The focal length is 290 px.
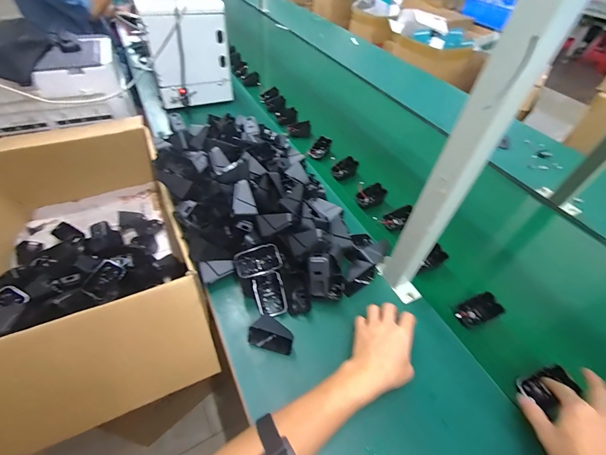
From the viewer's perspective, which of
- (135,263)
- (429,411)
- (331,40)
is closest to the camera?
(429,411)

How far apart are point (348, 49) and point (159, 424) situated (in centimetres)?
193.6

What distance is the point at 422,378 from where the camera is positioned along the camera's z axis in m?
0.47

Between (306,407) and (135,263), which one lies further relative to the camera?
(135,263)

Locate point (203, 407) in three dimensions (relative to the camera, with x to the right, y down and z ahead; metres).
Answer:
(-0.359, 0.646, 1.059)

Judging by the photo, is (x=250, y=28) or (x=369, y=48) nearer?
(x=369, y=48)

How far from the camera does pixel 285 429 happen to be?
1.124 ft

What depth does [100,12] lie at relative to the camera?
4.294ft

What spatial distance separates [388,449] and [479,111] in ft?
1.45

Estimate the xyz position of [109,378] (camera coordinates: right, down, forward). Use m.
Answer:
(-0.291, 0.227, 0.444)

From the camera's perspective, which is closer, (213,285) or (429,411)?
(429,411)

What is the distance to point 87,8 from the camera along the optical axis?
114.5 centimetres

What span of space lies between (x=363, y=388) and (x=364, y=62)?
1681 mm

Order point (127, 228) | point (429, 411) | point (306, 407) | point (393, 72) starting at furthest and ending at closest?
1. point (393, 72)
2. point (127, 228)
3. point (429, 411)
4. point (306, 407)

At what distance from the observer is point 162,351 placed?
1.522ft

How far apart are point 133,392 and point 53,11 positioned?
1.49m

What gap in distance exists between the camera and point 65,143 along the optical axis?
69.6cm

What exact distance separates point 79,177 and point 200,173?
1.283 ft

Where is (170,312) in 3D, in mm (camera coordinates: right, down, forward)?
(-208, 133, 462)

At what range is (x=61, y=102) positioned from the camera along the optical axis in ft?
2.67

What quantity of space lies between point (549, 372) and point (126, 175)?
1.02m

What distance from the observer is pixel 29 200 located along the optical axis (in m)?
0.73

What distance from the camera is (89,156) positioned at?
744 mm
